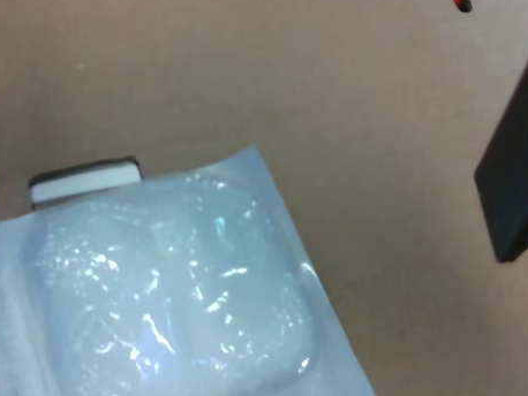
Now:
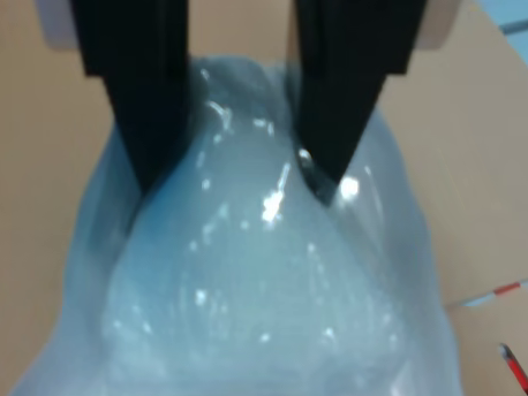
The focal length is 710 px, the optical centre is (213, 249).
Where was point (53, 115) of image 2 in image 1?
out of view
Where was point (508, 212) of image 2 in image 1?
out of view
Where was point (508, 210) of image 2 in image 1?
out of view
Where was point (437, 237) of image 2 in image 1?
out of view
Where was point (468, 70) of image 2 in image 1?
out of view
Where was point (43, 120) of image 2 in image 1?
out of view
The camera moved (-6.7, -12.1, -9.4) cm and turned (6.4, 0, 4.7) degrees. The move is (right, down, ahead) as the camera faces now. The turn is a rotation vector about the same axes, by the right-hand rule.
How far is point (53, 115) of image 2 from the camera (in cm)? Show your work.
Same point in image 1: out of view, so can't triangulate
Depth ≈ 37.3 cm
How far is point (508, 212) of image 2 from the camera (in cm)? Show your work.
Same point in image 1: out of view, so can't triangulate
Depth ≈ 36.9 cm
